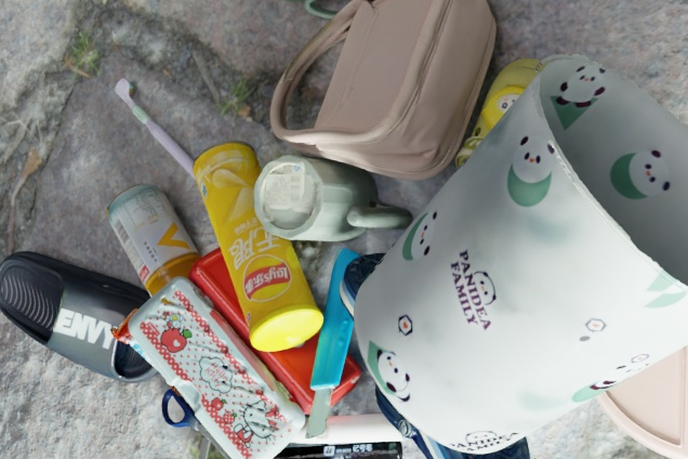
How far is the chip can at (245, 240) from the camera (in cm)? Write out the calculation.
Edge pixels: (221, 143), (292, 349)
Actual span across the line of sight: about 21.5 cm
Apparent span = sqrt((292 - 221)^2 + (349 - 143)^2) = 218 px
Focal length: about 990 px
Depth = focal length * actual span / apparent span = 990 * 21.5 / 218 = 97.6 cm
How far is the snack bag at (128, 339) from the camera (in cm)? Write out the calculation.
Edge pixels: (133, 310), (173, 391)
Actual span across the line of sight: about 9.6 cm
Apparent span = sqrt((173 - 133)^2 + (391 - 310)^2) = 90 px
Depth = focal length * actual span / apparent span = 990 * 9.6 / 90 = 105.6 cm
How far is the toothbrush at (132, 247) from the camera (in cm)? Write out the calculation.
Edge pixels: (110, 206), (146, 283)
Actual span across the line of sight: about 9.5 cm
Apparent span = sqrt((146 - 110)^2 + (283 - 206)^2) = 85 px
Depth = focal length * actual span / apparent span = 990 * 9.5 / 85 = 110.6 cm
